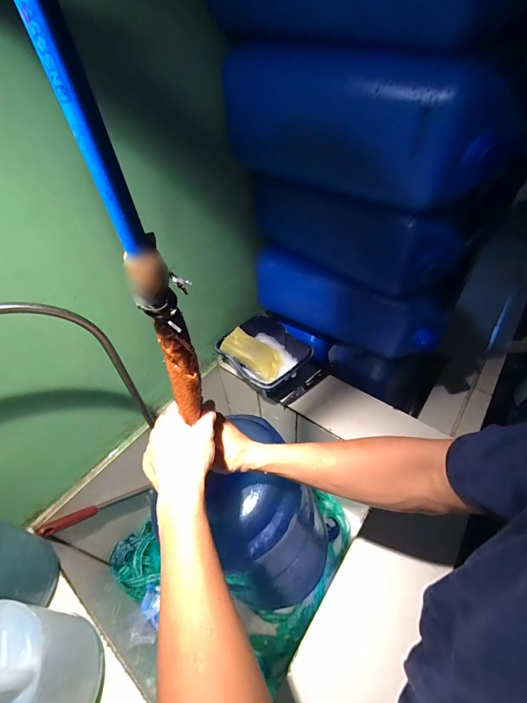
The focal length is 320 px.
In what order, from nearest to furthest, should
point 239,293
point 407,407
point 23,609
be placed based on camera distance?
1. point 23,609
2. point 239,293
3. point 407,407

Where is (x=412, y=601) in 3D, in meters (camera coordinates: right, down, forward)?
(0.226, 0.379, 0.478)

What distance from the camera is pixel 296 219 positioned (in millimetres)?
614

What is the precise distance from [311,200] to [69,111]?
1.423 ft

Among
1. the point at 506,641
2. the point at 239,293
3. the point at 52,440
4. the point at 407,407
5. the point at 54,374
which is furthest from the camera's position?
the point at 407,407

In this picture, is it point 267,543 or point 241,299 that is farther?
point 241,299

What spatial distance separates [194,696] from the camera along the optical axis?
0.655 feet

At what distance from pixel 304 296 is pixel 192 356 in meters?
0.42

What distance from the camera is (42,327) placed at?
44.3 centimetres

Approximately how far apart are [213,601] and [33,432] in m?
0.46

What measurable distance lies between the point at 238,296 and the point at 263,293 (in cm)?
8.2

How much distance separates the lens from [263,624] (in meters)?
0.73

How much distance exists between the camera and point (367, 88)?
385mm

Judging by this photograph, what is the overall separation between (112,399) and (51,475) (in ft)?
0.59

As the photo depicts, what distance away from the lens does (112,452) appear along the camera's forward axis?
673 mm

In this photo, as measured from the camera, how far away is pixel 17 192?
1.278ft

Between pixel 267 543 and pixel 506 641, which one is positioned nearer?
pixel 506 641

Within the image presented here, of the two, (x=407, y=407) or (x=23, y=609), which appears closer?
(x=23, y=609)

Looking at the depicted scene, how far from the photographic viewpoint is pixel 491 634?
24.6 cm

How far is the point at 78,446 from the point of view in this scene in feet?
2.02

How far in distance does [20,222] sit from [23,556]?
0.46m

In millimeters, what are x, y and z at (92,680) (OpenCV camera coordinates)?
(-222, 428, 411)

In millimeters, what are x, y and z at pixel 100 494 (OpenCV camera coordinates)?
(-346, 304, 670)
